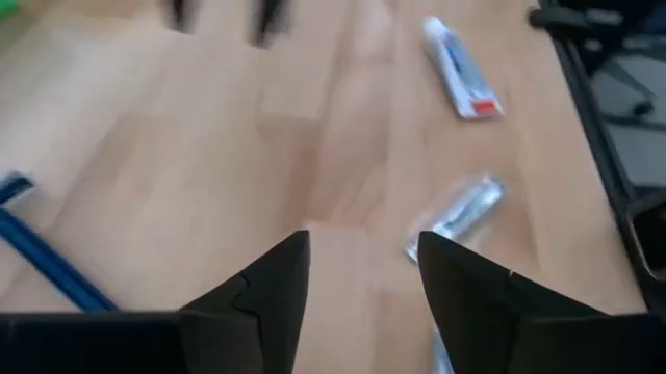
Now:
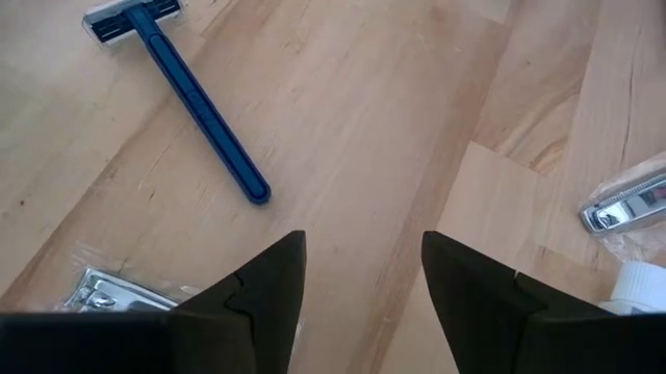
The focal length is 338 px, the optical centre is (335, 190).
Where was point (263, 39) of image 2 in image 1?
[115, 187]
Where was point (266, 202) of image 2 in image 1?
hidden
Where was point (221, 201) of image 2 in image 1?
hidden
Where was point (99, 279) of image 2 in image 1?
out of view
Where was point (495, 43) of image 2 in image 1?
[313, 135]
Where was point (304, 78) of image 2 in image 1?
[154, 210]
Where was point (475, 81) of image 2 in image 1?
[301, 170]
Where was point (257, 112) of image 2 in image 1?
[115, 251]
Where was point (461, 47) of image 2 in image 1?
[286, 146]
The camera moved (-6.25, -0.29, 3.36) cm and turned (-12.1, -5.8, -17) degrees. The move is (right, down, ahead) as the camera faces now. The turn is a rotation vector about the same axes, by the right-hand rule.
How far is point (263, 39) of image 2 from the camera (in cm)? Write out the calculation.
In image 1: (115, 187)
Lens distortion: small
Corrected for the turn = (115, 187) rotated by (12.1, 5.8, 17) degrees = (173, 58)
Disparity in x = 173 - 263 = -90 px
Pixels from centre = 173 - 335 = -162 px
Depth = (focal length * move right - pixels from centre * move ahead) / disparity = (338 * (-6.25) - (-162) * 3.36) / (-90) = (-2112.5 - (-544.32)) / (-90) = -1568.18 / (-90) = 17.4 cm
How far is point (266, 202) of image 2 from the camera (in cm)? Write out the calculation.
In image 1: hidden, so can't triangulate
Depth ≈ 14.5 cm
